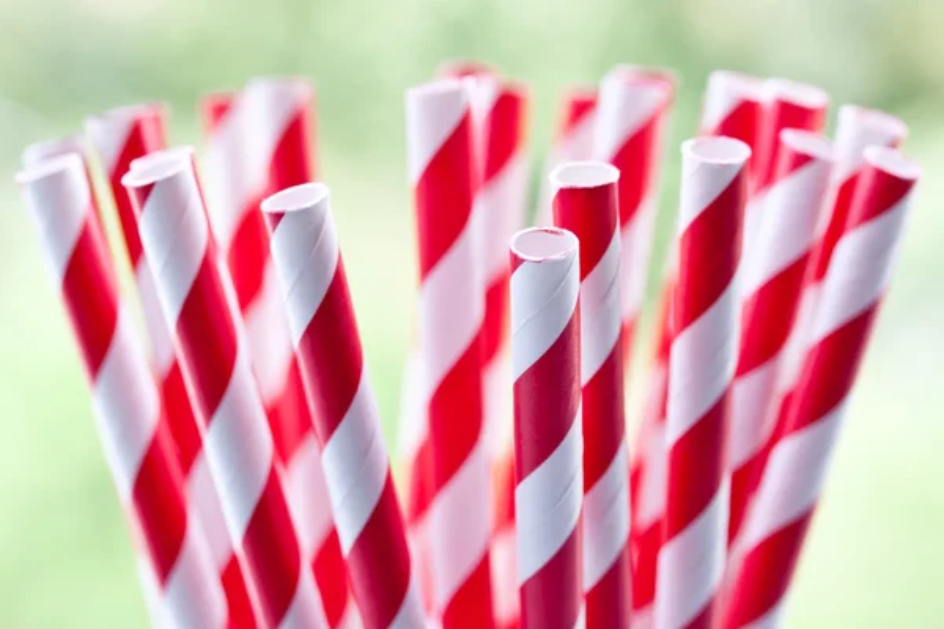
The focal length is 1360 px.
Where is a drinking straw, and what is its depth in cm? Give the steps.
Pixel: (823, 387)
Edge pixels: (748, 623), (894, 151)
Size in pixels = sqrt((894 - 748)^2 + (623 - 151)^2) = 494 px
Actual size ≈ 4.7 cm
Depth = focal length * actual size / size in pixels = 1360 * 4.7 / 494 = 12.9 cm
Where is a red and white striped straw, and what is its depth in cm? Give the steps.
Pixel: (175, 397)
Edge pixels: (114, 109), (241, 623)
Size in pixels = sqrt((241 - 114)^2 + (623 - 109)^2) = 529 px
Actual size ≈ 5.3 cm
Depth = focal length * actual size / size in pixels = 1360 * 5.3 / 529 = 13.6 cm
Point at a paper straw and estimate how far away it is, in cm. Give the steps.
Pixel: (449, 349)
Edge pixels: (435, 85), (463, 623)
Size in pixels = sqrt((463 - 435)^2 + (623 - 85)^2) = 539 px
Actual size ≈ 5.4 cm
Depth = focal length * actual size / size in pixels = 1360 * 5.4 / 539 = 13.6 cm
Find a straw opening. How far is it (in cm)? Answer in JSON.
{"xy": [584, 175], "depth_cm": 11.4}
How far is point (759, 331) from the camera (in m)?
0.13
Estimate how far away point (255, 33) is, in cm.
17.8
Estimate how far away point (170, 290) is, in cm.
11.6
